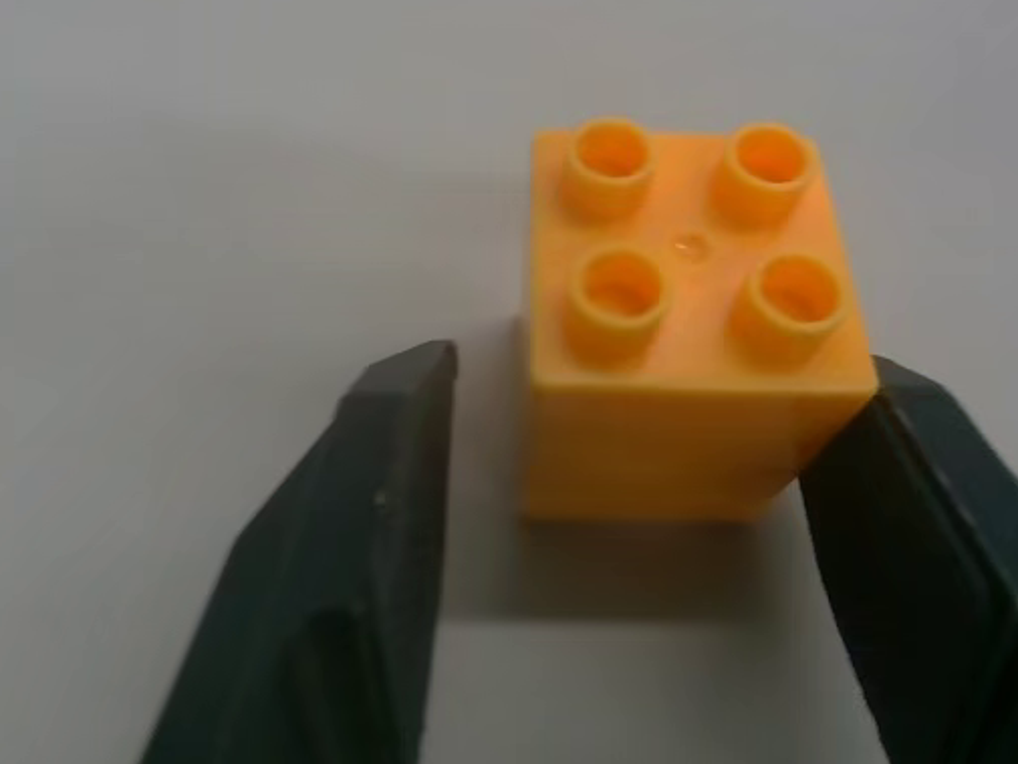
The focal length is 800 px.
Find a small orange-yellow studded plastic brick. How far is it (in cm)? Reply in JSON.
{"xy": [698, 355], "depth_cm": 7.4}
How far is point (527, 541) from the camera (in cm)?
9.2
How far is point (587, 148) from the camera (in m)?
0.083
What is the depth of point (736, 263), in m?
0.080
